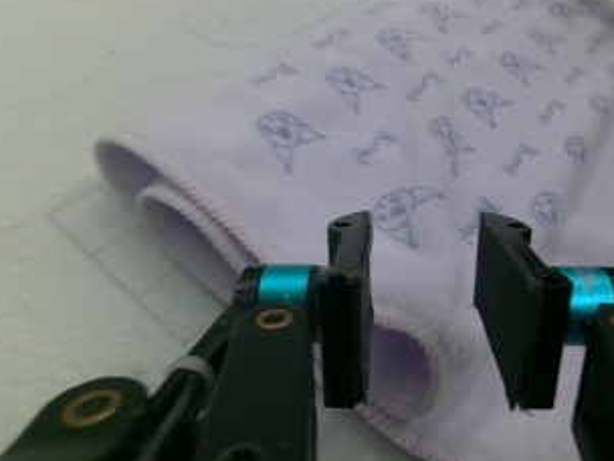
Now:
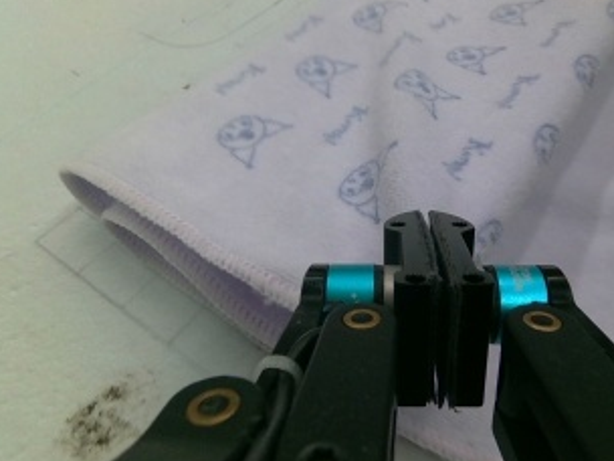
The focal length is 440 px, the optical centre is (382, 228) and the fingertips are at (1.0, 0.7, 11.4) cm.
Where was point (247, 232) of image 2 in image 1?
[285, 236]
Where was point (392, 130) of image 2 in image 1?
[418, 161]
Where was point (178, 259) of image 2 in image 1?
[227, 250]
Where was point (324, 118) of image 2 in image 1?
[354, 133]
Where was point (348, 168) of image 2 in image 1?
[379, 193]
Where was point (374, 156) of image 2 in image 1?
[404, 185]
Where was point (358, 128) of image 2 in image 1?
[386, 153]
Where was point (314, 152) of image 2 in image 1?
[346, 168]
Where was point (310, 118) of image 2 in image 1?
[341, 130]
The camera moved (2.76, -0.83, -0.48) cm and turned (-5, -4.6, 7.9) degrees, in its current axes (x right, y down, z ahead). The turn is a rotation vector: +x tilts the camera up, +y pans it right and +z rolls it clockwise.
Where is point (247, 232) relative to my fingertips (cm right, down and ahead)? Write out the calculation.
Same point in image 1: (285, 236)
Lens distortion: small
Corrected for the turn = (285, 236) rotated by (5, 4.6, -7.9) degrees = (321, 209)
Shift in x = 321 − 247 = 74 px
Pixels from centre = 321 − 382 = -61 px
Depth = (focal length × move right − pixels from centre × move ahead) ÷ shift = (440 × 2.76 − (-61) × (-0.48)) ÷ 74 = (1214.4 − 29.28) ÷ 74 = 1185.12 ÷ 74 = 16.0 cm
Right of the camera = (x − centre x) × depth ÷ focal length = (247 − 382) × 16.0 ÷ 440 = -4.9 cm
Down from the camera = (y − centre y) × depth ÷ focal length = (232 − 228) × 16.0 ÷ 440 = 0.1 cm
Offset = (right, down, depth) − fingertips = (-4.9, 0.1, 16.0) − (1.0, 0.7, 11.4) = (-5.9, -0.6, 4.6) cm
Between the fingers? no
